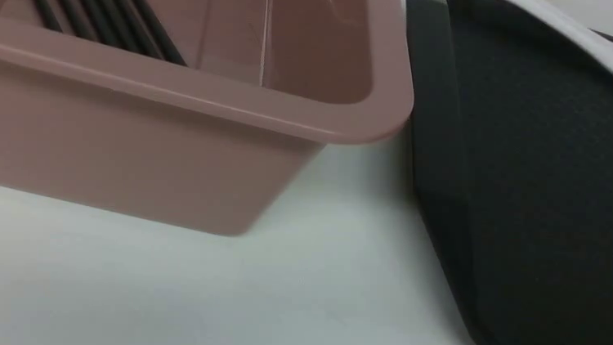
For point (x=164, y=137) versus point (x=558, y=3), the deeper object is point (x=558, y=3).
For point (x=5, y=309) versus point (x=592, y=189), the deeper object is point (x=592, y=189).
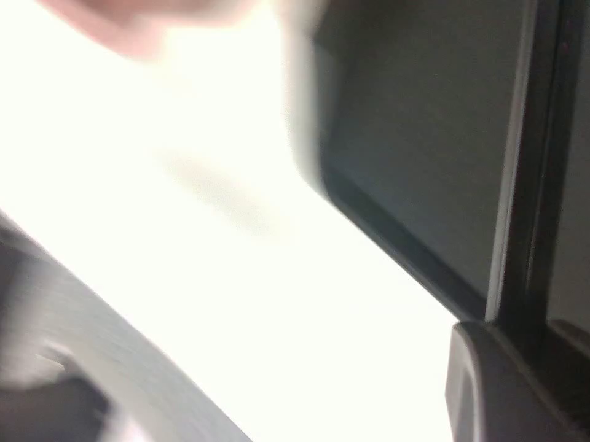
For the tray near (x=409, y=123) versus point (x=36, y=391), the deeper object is point (x=36, y=391).
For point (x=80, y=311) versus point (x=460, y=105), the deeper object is point (x=80, y=311).
